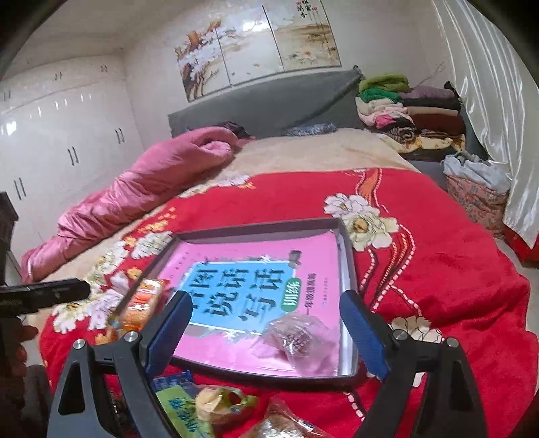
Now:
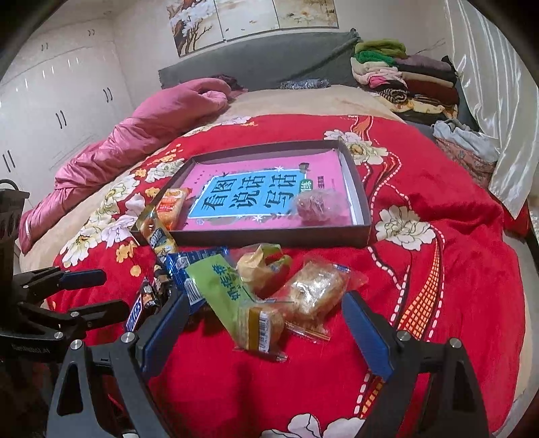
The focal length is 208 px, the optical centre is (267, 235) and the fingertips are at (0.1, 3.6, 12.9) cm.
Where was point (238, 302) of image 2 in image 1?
[196, 433]
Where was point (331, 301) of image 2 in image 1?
out of view
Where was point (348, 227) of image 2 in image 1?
[327, 377]
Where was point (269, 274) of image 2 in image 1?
[229, 415]
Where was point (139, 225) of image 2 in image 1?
[114, 320]
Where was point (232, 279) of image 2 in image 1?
[191, 412]
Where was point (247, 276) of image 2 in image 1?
[204, 417]
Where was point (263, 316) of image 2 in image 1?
out of view
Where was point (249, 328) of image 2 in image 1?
out of view
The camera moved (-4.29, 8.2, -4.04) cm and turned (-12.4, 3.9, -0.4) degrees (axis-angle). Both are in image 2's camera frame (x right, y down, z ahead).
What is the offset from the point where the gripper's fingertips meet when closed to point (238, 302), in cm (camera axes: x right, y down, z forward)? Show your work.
Same point in image 1: (196, 433)
Lens distortion: too large to triangulate
Depth ≈ 17.4 cm
Right of the camera ≈ -2.6 cm
Down from the camera ≈ 5.8 cm
From the fingertips = (right, down, depth) − fingertips = (-2.6, 5.8, 17.4) − (0.1, 3.6, 12.9) = (-2.7, 2.2, 4.5) cm
Would closing now pinch that exact spot? no
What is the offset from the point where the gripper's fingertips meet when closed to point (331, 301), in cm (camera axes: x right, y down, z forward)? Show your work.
Same point in image 1: out of view, so can't triangulate
Depth ≈ 14.8 cm
Right of the camera ≈ 4.9 cm
Down from the camera ≈ 5.0 cm
From the fingertips = (right, down, depth) − fingertips = (4.9, 5.0, 14.8) − (0.1, 3.6, 12.9) = (4.8, 1.4, 1.9) cm
Would closing now pinch that exact spot? maybe
